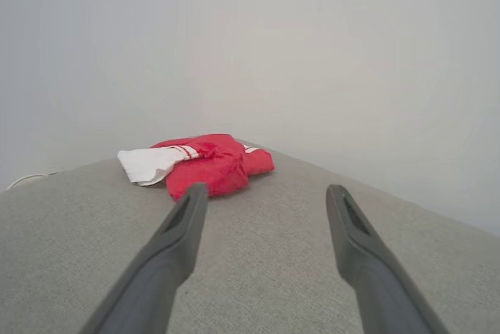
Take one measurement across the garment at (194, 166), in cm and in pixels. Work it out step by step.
Real size ≈ 21.2 cm
Endpoints: (129, 176), (270, 156)
Apparent size = √((270 - 129)² + (176 - 156)²) = 142 px
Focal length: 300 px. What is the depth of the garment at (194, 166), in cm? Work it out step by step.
Depth = focal length × real size / apparent size = 300 × 21.2 / 142 = 44.8 cm
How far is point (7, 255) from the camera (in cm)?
32.4
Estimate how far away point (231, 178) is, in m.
0.396
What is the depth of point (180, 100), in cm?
111.7
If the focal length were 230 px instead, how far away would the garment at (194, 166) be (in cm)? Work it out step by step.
Depth = focal length × real size / apparent size = 230 × 21.2 / 142 = 34.3 cm
